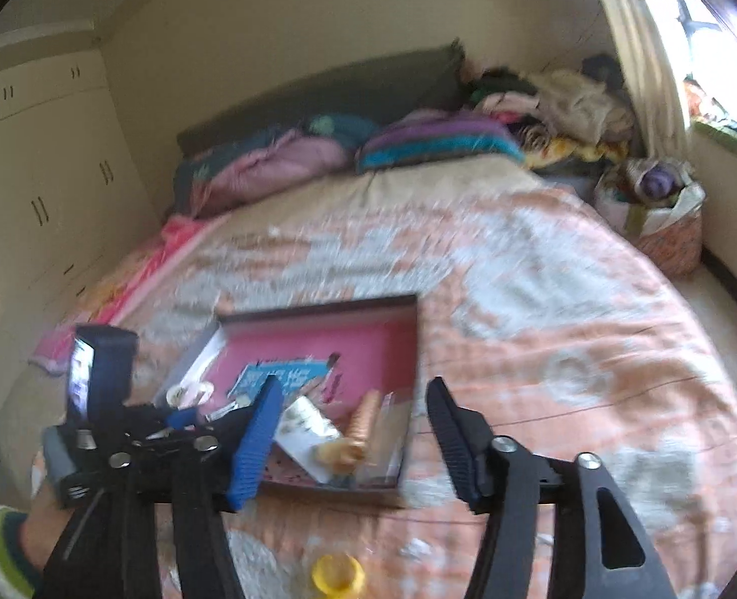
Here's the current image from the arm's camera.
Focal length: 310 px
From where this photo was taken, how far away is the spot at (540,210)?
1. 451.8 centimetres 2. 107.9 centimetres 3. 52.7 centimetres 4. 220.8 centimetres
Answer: 3. 52.7 centimetres
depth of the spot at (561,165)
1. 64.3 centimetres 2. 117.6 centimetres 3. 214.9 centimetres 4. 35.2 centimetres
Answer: 2. 117.6 centimetres
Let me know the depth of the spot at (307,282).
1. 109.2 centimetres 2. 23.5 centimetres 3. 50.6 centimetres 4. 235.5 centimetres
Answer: 3. 50.6 centimetres
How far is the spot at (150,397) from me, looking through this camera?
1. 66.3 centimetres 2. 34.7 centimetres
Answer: 2. 34.7 centimetres
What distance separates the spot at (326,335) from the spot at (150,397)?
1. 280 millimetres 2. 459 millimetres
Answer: 1. 280 millimetres
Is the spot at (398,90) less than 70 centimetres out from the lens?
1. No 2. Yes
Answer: 1. No
